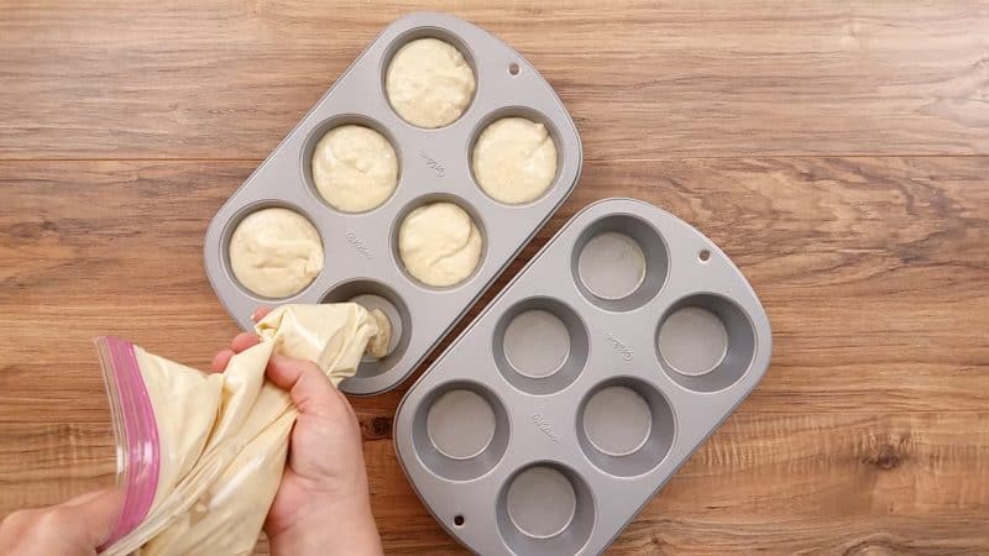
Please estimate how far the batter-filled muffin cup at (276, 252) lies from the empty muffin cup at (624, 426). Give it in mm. 296 millimetres.
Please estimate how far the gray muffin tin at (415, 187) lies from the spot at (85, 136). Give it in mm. 261 millimetres.
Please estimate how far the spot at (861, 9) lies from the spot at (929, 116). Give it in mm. 101 millimetres.
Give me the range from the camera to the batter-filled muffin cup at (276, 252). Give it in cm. 78.6 centimetres.
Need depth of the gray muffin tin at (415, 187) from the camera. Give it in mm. 791 millimetres.
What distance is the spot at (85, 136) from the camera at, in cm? 82.4 centimetres.
